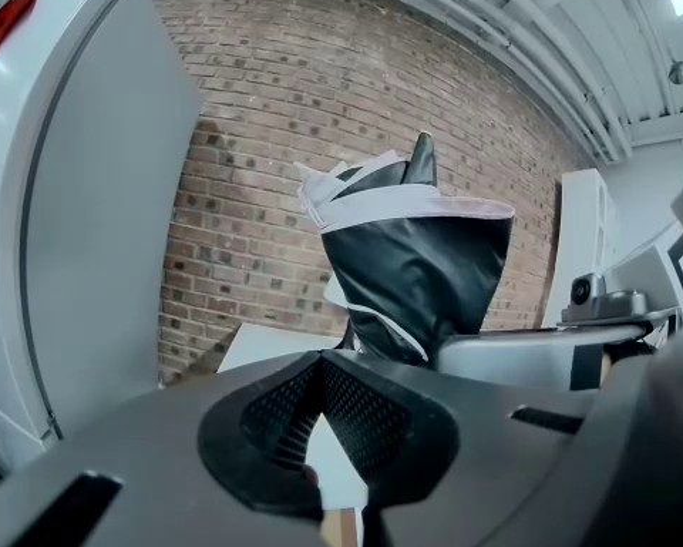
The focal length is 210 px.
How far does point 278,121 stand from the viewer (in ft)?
2.085

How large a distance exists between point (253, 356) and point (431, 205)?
0.605 m

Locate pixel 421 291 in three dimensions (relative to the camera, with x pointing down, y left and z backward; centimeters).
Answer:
(0.9, -3.9, -10.4)

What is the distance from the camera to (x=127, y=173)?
0.292 m

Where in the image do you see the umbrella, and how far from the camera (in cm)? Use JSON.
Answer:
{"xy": [419, 245], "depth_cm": 10.1}

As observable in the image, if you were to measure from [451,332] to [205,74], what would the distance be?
3.420 feet

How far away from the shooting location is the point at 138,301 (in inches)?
17.76

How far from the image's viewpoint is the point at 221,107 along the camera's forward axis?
1.853ft

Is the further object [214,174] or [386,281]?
[214,174]

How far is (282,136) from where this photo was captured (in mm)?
651

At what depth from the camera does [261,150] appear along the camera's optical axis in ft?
2.104

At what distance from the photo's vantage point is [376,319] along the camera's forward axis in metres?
0.110

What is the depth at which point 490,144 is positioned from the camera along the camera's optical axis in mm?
910

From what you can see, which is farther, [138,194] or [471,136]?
[471,136]

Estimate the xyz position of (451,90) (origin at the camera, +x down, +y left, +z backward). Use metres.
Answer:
(-0.874, -0.581, -0.801)

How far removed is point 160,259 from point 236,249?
258 mm

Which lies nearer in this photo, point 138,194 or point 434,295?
point 434,295

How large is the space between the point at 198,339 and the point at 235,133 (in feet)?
2.578
